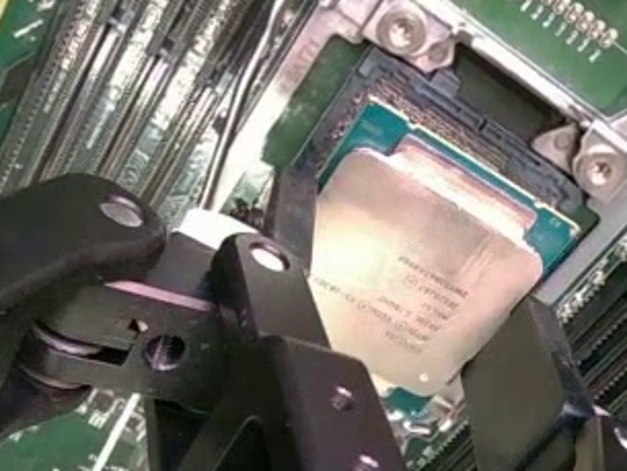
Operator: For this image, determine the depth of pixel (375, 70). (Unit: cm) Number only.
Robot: 15.5
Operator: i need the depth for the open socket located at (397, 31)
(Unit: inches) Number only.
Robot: 5.9
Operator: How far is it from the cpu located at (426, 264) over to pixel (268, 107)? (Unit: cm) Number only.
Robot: 4.4
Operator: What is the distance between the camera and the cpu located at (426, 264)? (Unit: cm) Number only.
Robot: 14.7
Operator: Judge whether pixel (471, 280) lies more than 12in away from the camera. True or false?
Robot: false
